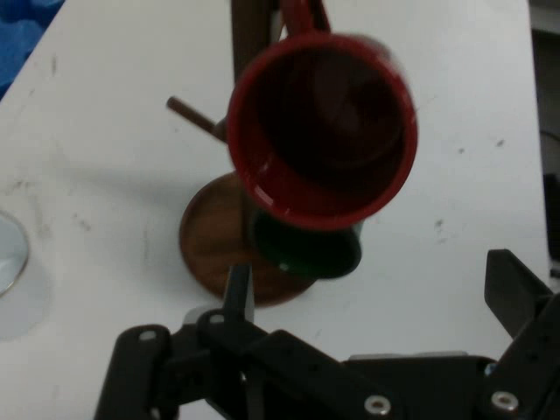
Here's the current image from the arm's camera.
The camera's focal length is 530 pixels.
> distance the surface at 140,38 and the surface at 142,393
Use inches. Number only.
23.6
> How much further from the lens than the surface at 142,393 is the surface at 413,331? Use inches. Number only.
14.1
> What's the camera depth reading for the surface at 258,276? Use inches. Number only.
18.5
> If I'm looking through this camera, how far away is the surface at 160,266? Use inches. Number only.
19.0
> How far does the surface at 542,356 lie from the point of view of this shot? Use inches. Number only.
4.2
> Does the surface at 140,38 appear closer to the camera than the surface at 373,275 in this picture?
No
